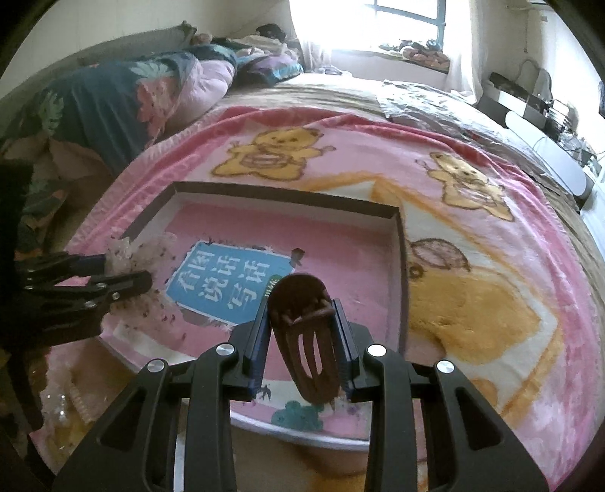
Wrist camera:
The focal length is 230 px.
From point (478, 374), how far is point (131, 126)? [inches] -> 25.4
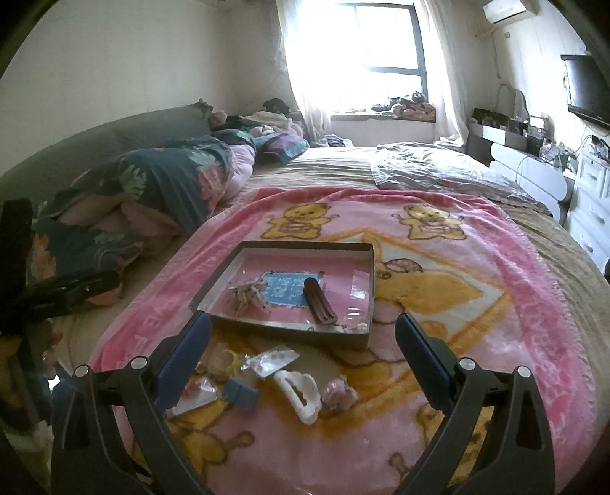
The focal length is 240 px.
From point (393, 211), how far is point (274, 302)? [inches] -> 17.7
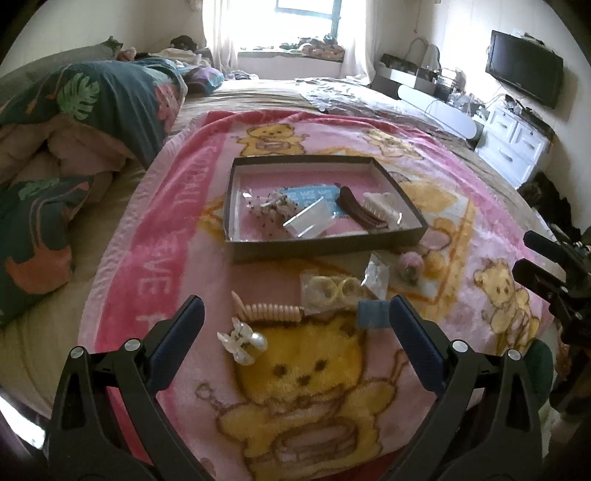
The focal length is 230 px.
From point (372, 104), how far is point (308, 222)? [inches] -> 43.7
